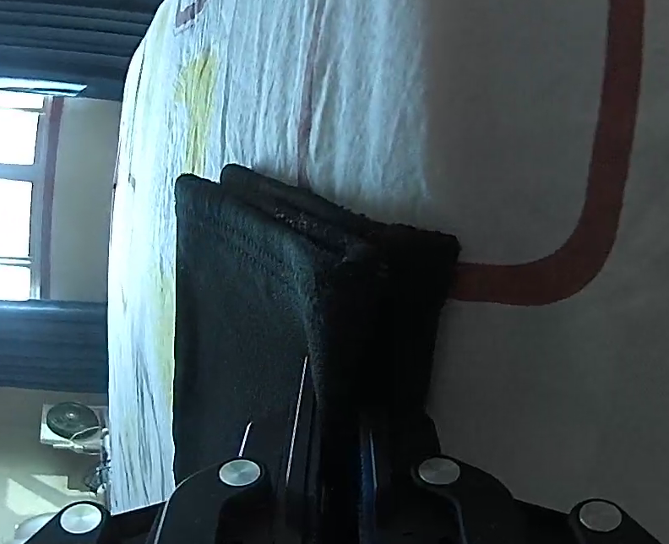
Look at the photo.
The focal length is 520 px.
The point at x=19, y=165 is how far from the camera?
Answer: Its depth is about 274.3 cm.
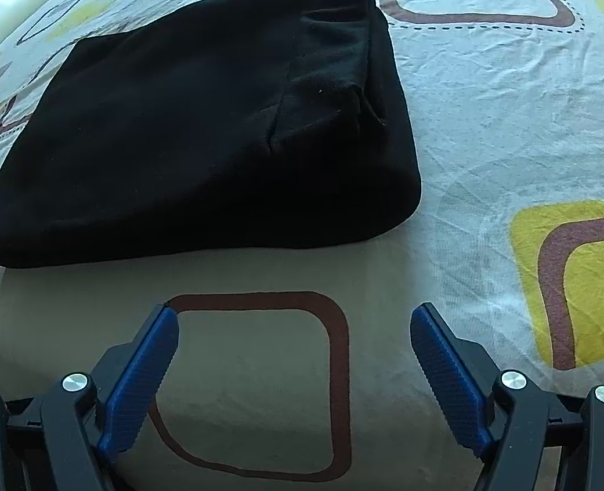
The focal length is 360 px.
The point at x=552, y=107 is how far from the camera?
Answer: Its depth is about 19.8 cm.
